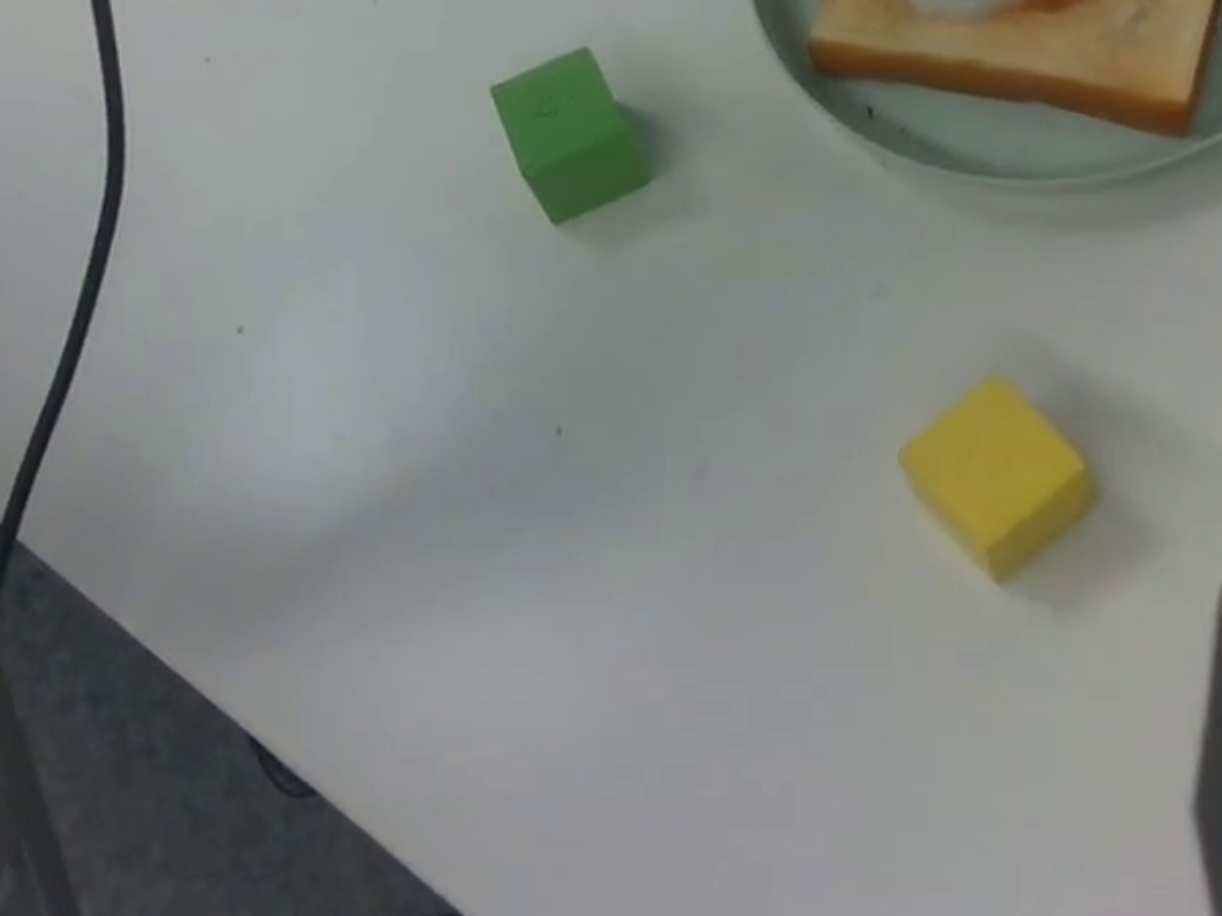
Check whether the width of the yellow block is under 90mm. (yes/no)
yes
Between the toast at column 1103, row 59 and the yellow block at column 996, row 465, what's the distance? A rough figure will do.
132mm
